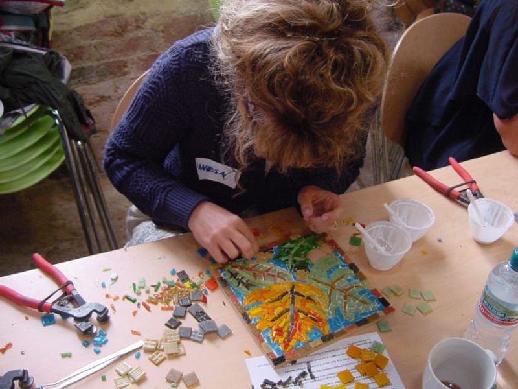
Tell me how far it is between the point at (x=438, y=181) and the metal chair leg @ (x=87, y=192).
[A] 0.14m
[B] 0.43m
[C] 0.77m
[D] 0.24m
[C] 0.77m
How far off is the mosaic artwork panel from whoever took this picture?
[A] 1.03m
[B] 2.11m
[A] 1.03m
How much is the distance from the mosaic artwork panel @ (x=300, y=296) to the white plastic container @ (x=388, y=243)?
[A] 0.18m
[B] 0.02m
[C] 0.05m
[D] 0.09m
[A] 0.18m
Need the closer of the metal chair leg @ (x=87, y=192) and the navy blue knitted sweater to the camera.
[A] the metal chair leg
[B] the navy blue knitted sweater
[B] the navy blue knitted sweater
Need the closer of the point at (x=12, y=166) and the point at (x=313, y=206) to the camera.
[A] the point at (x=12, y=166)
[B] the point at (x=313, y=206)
[B] the point at (x=313, y=206)
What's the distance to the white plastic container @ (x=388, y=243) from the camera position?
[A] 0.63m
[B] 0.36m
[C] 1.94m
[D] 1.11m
[D] 1.11m
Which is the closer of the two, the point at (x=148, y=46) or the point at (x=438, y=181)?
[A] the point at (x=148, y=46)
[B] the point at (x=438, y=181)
[B] the point at (x=438, y=181)
